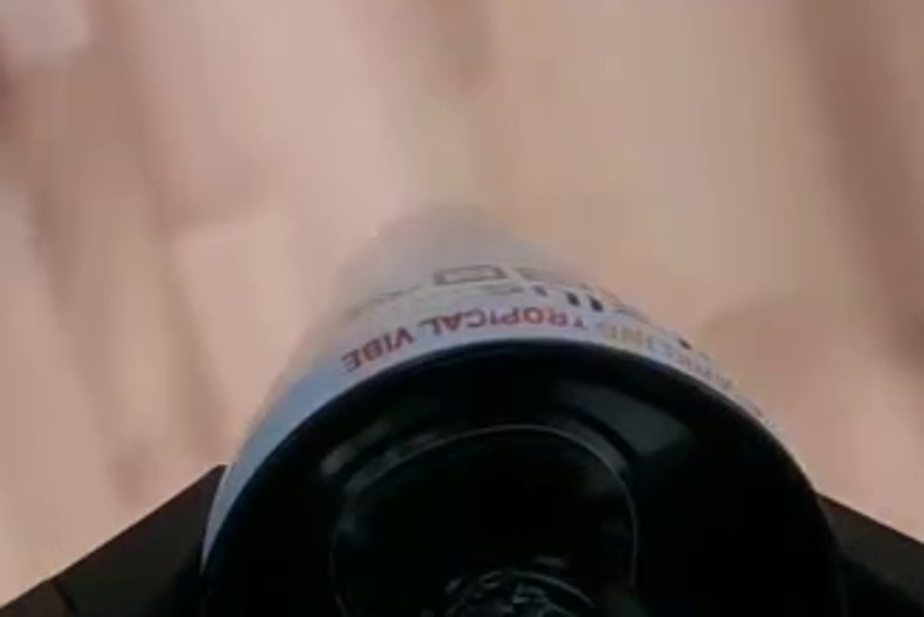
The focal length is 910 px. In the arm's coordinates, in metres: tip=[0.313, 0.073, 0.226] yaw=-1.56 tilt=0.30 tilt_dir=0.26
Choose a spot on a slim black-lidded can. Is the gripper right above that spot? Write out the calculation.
Slim black-lidded can: at (514, 570)
Where the gripper would land: (502, 498)
Gap right in the image ≈ 0.000 m
Gap up in the image ≈ 0.002 m
Image right, in the arm's axes = (cos(yaw), sin(yaw)) = (cos(-1.56), sin(-1.56)) = (0.011, -1.000)
Image up, in the arm's axes = (-sin(yaw), cos(yaw)) = (1.000, 0.011)
Move = gap right × image right + gap up × image up = 0.000 × (0.011, -1.000) + 0.002 × (1.000, 0.011) = (0.002, 0.000) m
Target = tip + move = (0.313, 0.073) + (0.002, 0.000) = (0.315, 0.073) m
Length of the move = √(0.002² + 0.000²) = 0.002 m
Lined up (within 0.02 m)? 0.002 < 0.02, so yes
